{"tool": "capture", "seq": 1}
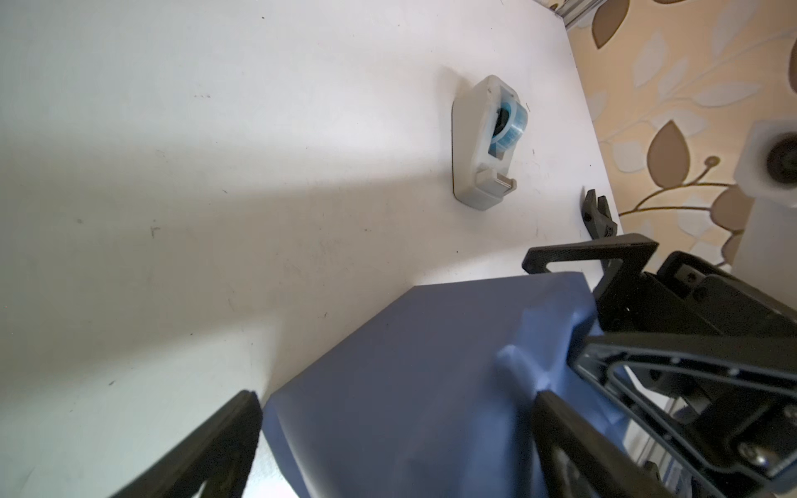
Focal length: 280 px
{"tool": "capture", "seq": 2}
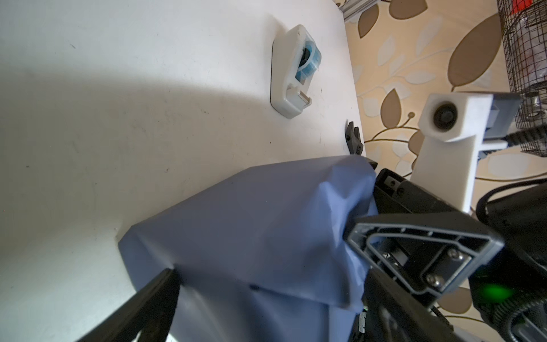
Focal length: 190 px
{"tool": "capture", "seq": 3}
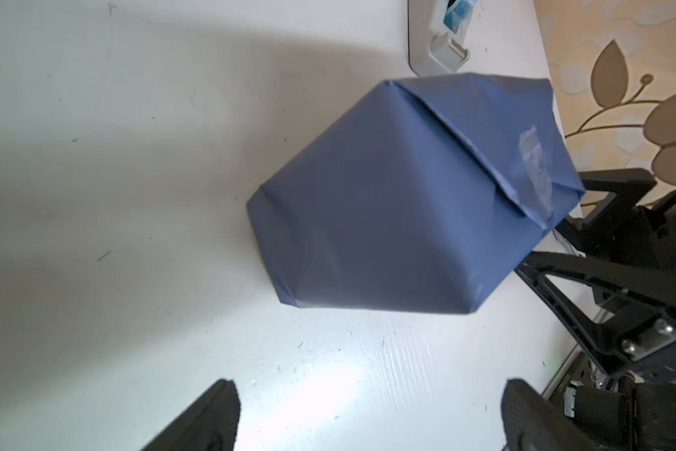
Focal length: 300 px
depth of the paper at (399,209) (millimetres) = 100
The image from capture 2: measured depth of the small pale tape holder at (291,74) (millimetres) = 271
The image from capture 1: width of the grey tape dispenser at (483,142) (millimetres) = 66
